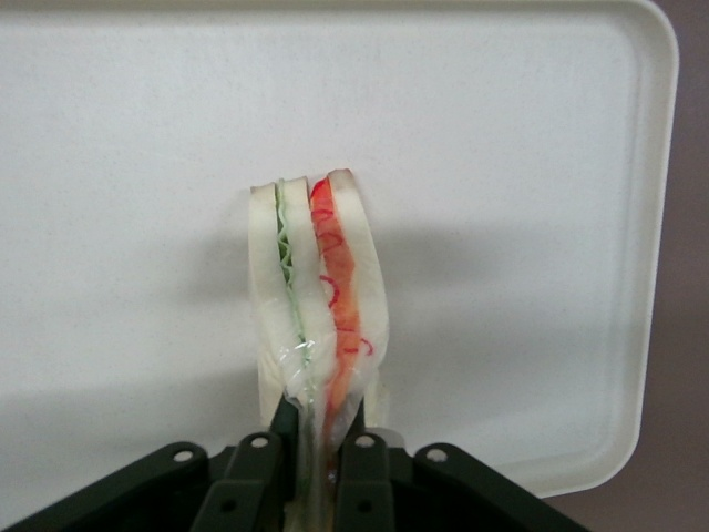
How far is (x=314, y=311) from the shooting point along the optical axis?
149mm

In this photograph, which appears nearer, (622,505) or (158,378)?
(158,378)

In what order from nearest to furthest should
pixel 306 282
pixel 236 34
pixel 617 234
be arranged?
pixel 306 282 → pixel 236 34 → pixel 617 234

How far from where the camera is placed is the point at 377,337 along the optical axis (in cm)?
14.7

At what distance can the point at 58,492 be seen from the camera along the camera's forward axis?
0.214m

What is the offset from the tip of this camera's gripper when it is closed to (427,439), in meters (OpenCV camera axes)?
(0.052, 0.043, 0.080)

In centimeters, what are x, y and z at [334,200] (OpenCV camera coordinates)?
(-1.0, -3.0, 18.3)

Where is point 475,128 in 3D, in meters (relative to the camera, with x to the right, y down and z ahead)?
(0.059, -0.071, 0.212)

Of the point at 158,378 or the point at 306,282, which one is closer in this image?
the point at 306,282

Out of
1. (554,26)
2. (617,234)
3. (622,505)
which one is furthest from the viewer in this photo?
(622,505)

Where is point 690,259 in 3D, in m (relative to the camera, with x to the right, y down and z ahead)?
(0.197, -0.007, 0.252)

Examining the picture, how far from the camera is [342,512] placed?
0.085 m

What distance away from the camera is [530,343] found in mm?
242

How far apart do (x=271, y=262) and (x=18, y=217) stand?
0.119m

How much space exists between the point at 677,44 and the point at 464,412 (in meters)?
0.223

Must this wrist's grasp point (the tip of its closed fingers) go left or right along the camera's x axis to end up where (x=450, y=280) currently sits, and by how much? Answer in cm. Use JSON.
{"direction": "right", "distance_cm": 6.1}

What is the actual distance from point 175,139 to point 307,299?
10.1 cm

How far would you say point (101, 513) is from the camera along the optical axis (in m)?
0.090

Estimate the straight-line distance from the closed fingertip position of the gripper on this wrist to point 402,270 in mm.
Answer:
85

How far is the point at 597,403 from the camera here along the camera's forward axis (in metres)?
0.259

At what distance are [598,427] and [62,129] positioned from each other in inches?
12.84

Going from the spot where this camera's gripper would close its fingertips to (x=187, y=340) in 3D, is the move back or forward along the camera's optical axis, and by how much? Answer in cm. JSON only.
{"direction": "forward", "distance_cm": 4.6}

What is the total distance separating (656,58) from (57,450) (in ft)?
1.181

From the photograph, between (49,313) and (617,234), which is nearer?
(49,313)

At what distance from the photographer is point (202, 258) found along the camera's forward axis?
0.665 feet

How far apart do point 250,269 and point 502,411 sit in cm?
17.2

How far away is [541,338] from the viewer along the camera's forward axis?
243mm
